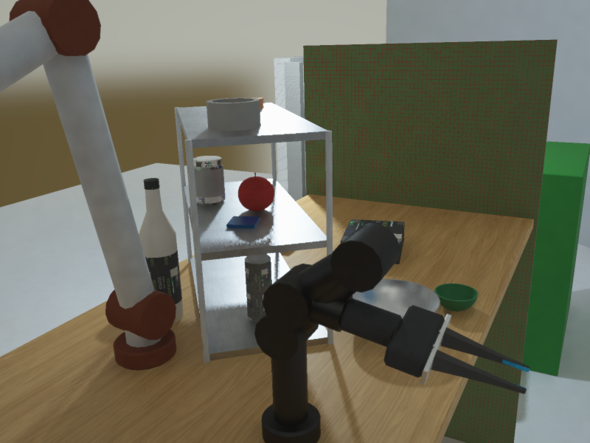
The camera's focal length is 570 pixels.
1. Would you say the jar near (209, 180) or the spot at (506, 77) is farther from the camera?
The spot at (506, 77)
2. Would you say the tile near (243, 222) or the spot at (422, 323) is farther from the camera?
The tile near (243, 222)
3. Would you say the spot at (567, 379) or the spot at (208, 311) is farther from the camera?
The spot at (567, 379)
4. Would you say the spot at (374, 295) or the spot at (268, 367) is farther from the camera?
The spot at (374, 295)
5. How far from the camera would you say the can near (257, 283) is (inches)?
44.0 inches
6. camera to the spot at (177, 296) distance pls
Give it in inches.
46.5 inches
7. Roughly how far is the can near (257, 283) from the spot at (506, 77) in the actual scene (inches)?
42.6 inches
